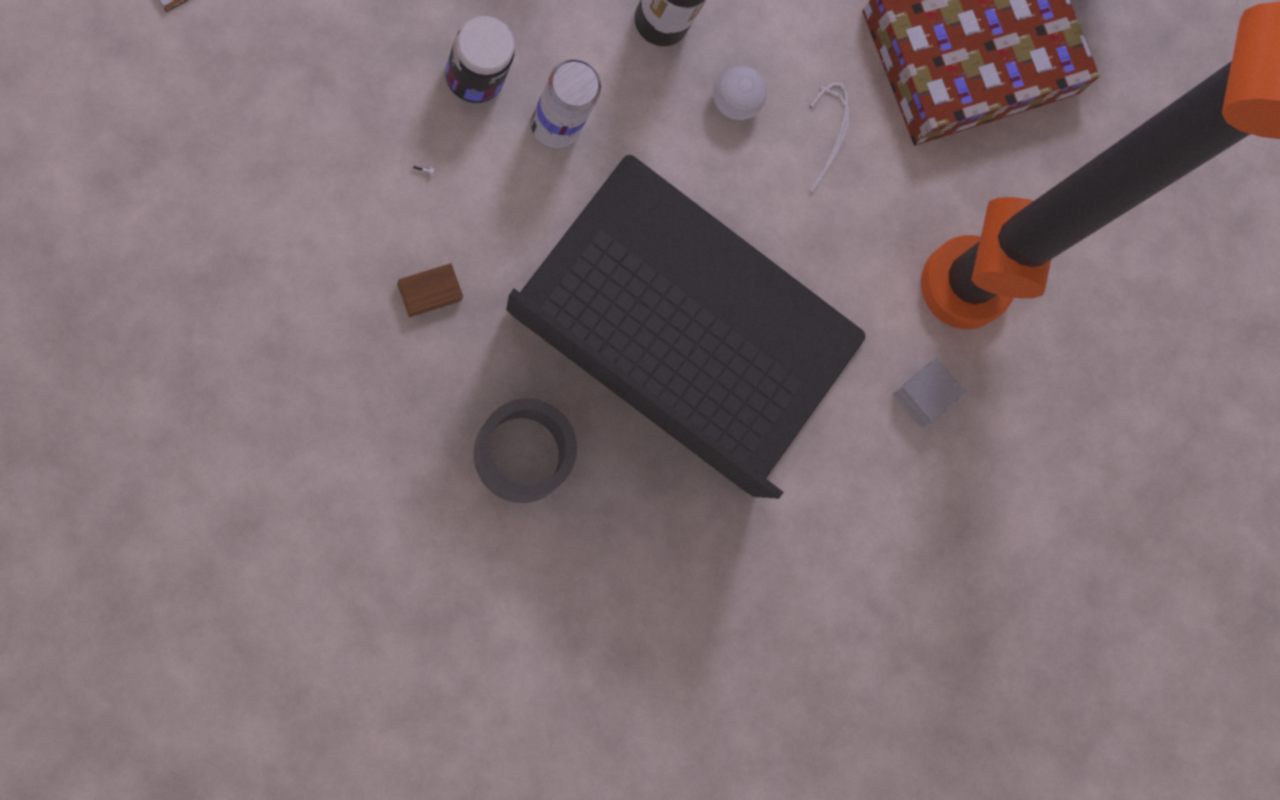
### Tell me the distance from the viewpoint to the laptop at column 688, row 324. Answer in feet. Number only.
7.5

### What's the depth to the ball at column 740, row 92 in feet? Number only.
7.5

### How far off is the jar at column 480, row 59 from whoever took this picture in feet? Number only.
7.2

### Please give distance of the laptop at column 688, row 324 from the jar at column 480, row 59. Answer in feet. Number only.
1.1

### Depth reading at the point at column 983, row 783 in feet? Number only.
7.4

### Straight-line distance, the point at column 989, row 20 to the ball at column 740, row 92 in feet? Number only.
0.9

